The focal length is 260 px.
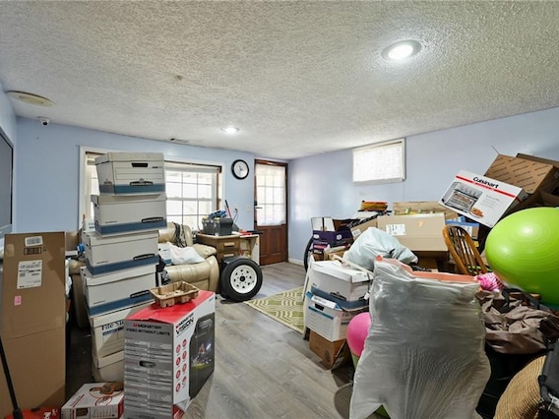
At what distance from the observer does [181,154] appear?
4.24m

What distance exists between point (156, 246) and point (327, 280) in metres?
1.39

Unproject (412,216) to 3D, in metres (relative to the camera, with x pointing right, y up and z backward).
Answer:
(1.43, -0.08, -2.81)

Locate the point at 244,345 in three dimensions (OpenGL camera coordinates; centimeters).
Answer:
(-31, -119, -227)

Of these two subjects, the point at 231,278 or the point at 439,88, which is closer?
the point at 439,88

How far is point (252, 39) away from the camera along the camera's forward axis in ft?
5.13

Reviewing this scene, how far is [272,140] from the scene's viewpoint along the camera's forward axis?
159 inches

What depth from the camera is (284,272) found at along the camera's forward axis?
15.7 ft

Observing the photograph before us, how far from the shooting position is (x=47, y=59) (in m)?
1.78

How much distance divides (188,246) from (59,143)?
2046 millimetres

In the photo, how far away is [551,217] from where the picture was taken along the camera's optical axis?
1.62 meters

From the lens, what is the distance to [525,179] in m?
2.53

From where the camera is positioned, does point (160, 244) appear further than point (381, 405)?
Yes

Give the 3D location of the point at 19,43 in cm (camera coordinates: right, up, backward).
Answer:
(-162, 103, -160)

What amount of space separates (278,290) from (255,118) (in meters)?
2.36

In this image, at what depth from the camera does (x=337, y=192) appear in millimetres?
4822

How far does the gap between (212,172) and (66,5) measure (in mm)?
3400

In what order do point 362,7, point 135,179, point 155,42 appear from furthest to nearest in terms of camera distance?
point 135,179 → point 155,42 → point 362,7

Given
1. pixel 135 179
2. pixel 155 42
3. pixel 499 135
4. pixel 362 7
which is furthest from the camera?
pixel 499 135

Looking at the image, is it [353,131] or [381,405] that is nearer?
[381,405]

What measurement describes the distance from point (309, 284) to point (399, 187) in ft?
7.69

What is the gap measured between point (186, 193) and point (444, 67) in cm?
382

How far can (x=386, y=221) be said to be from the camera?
9.87 feet
